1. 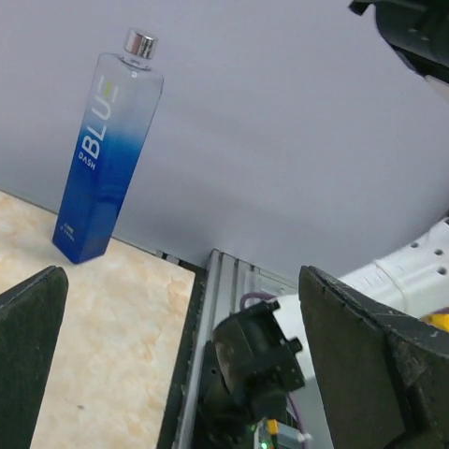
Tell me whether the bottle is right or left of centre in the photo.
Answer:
left
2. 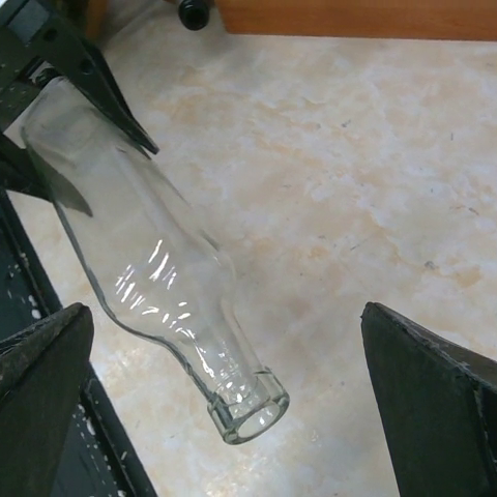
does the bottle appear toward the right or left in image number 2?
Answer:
left
